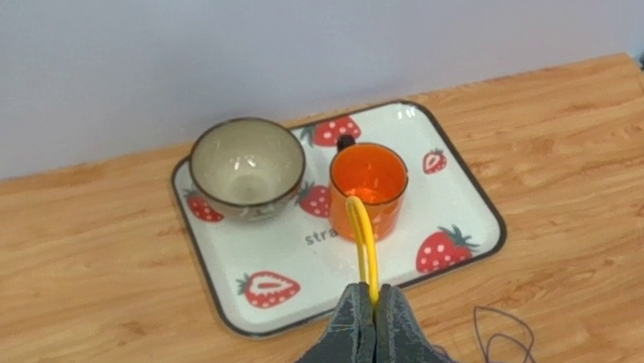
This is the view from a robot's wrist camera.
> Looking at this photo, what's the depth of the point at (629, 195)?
32.7 in
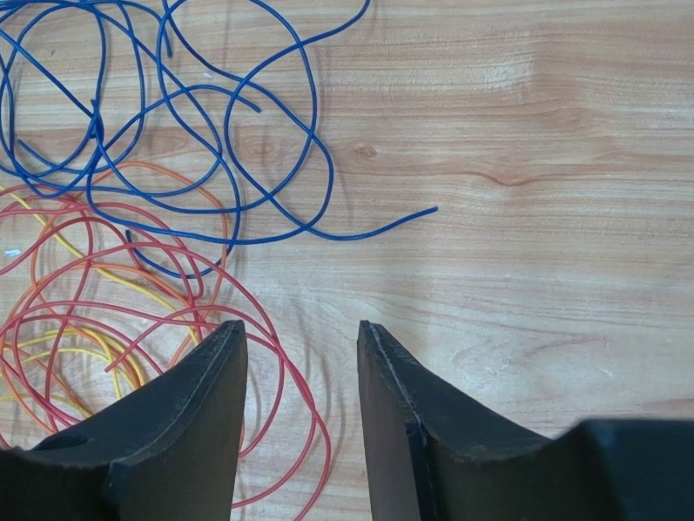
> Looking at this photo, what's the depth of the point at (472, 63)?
9.5 in
